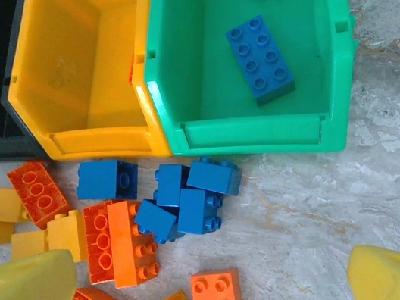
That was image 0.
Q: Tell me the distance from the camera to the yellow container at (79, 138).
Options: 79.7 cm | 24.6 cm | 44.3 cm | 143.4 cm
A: 24.6 cm
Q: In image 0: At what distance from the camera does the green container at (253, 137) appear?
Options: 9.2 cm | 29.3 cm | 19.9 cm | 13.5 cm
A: 19.9 cm
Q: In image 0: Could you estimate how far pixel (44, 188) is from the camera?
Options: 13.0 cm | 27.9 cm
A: 27.9 cm
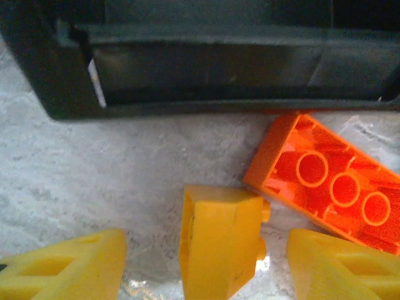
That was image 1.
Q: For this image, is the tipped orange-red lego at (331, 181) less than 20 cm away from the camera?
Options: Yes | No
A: Yes
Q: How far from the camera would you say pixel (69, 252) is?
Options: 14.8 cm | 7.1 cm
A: 7.1 cm
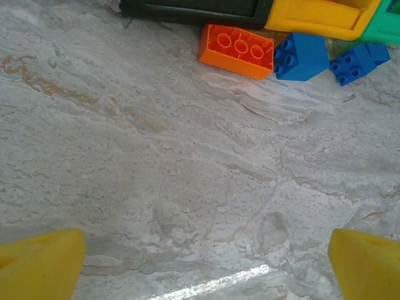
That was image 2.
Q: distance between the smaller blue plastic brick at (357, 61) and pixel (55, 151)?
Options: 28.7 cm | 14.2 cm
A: 28.7 cm
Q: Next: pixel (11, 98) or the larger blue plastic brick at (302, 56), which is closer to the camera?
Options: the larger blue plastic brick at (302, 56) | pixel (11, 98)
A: pixel (11, 98)
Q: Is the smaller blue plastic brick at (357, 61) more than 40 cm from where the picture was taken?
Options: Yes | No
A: No
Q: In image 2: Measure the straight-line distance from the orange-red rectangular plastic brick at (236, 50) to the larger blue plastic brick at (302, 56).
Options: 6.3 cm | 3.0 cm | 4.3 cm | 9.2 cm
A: 6.3 cm
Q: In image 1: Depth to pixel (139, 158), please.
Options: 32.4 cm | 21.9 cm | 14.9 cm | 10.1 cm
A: 10.1 cm
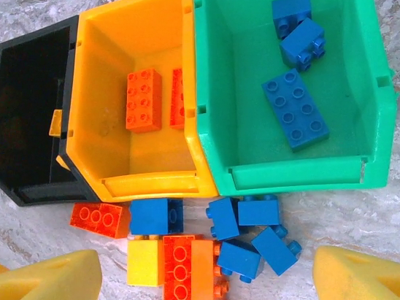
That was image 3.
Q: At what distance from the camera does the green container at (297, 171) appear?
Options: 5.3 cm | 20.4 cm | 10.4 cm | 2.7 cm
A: 20.4 cm
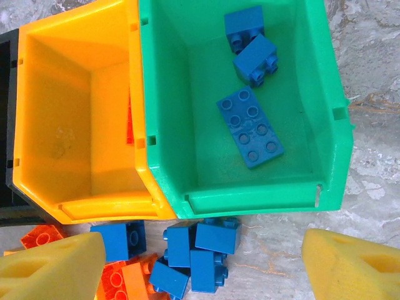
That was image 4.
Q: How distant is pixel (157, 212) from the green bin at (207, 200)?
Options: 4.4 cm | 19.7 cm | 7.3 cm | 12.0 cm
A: 4.4 cm
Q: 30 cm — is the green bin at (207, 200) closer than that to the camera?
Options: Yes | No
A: Yes
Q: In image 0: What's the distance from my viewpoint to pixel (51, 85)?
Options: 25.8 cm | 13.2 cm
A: 25.8 cm
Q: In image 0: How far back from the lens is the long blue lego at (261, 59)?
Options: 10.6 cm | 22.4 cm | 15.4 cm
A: 22.4 cm
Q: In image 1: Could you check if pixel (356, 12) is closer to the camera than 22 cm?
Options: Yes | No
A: Yes
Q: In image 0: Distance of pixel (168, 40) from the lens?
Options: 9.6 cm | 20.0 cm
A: 20.0 cm
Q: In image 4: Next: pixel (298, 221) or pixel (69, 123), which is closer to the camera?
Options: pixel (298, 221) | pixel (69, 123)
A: pixel (298, 221)
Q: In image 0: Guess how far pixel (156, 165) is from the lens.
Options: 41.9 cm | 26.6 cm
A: 26.6 cm
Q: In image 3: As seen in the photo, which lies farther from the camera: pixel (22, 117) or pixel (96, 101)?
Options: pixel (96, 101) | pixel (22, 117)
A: pixel (22, 117)
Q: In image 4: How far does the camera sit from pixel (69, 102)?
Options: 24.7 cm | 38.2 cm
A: 24.7 cm
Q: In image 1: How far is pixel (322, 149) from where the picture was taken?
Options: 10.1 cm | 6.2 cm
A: 10.1 cm
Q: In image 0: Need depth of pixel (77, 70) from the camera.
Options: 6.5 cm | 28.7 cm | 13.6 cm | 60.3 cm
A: 28.7 cm
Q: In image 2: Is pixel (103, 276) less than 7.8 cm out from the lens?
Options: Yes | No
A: No
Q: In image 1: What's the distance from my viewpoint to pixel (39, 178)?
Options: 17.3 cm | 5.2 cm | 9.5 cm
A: 9.5 cm
